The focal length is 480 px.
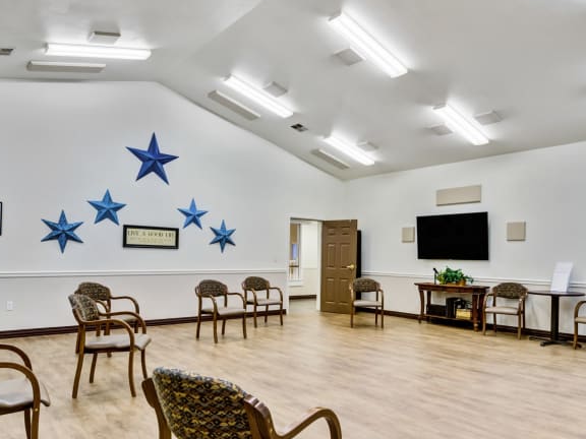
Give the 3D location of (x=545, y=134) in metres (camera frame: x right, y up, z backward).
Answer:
(3.64, 1.21, -6.73)

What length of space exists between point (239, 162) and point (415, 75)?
13.2 ft

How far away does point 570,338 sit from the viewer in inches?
256

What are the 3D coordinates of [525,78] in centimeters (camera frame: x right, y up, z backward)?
(273, 164, -557)

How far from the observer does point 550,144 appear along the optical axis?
699 cm

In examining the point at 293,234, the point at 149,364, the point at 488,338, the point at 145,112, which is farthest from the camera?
the point at 293,234

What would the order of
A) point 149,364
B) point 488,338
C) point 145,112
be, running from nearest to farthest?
point 149,364 < point 488,338 < point 145,112

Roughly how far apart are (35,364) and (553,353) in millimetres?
6131

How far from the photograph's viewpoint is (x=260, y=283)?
8118 millimetres

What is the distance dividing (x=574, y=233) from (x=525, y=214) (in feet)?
2.63

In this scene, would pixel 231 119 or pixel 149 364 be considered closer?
pixel 149 364

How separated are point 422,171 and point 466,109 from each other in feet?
8.34

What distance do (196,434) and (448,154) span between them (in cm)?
751

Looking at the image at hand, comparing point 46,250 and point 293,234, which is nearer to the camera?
point 46,250

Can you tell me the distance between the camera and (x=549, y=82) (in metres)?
5.52

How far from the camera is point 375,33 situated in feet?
17.3

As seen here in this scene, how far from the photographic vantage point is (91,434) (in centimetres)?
323

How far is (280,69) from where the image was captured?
6.63m

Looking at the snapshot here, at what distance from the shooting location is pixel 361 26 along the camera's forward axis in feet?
17.1

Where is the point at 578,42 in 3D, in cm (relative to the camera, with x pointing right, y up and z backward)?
(282, 174, -467)

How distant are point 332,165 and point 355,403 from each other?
6.58 m

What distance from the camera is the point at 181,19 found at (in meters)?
5.48
